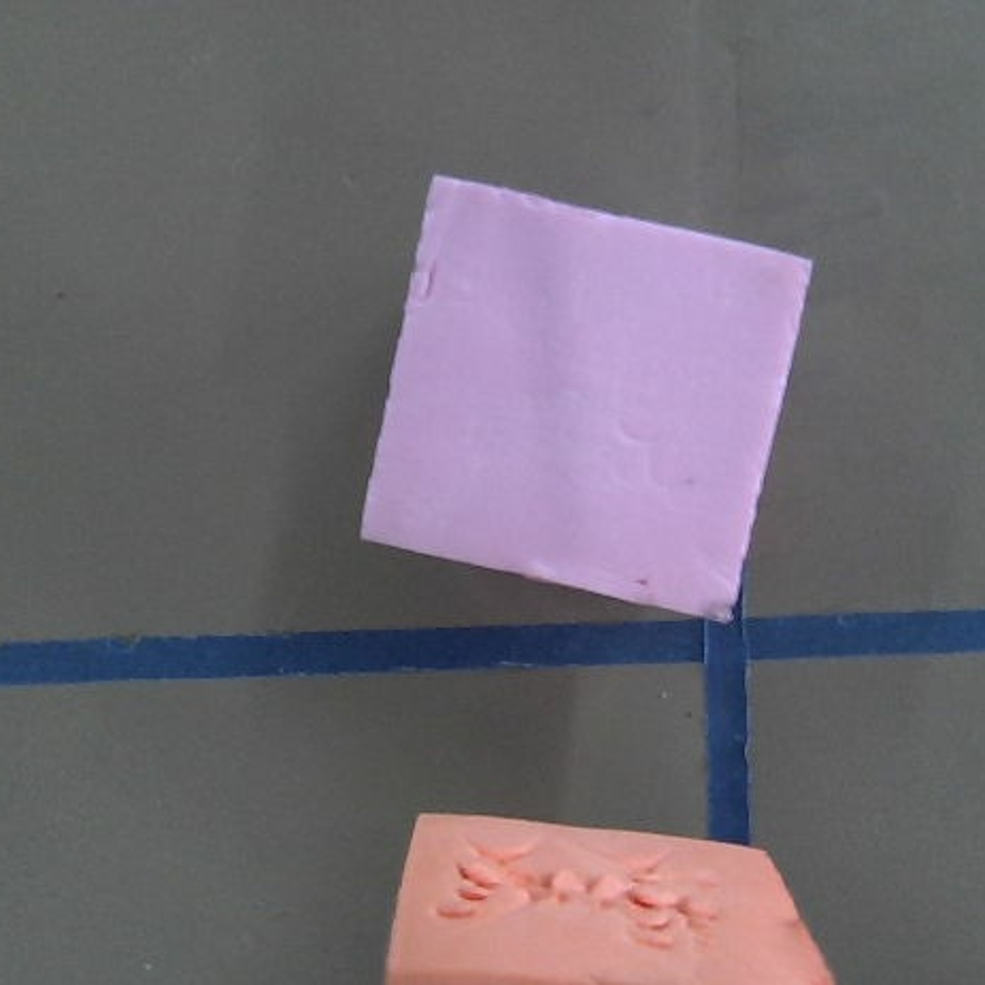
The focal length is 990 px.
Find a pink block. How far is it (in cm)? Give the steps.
Position in the image: (594, 360)
Endpoints: (397, 357), (771, 440)
Span in pixels = sqrt((771 - 397)^2 + (440 - 357)^2) = 383 px
True span: about 6.1 cm
Depth = focal length * true span / span in pixels = 990 * 6.1 / 383 = 15.8 cm
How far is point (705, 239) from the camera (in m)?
0.157
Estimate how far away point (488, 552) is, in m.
0.161
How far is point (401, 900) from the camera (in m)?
0.126
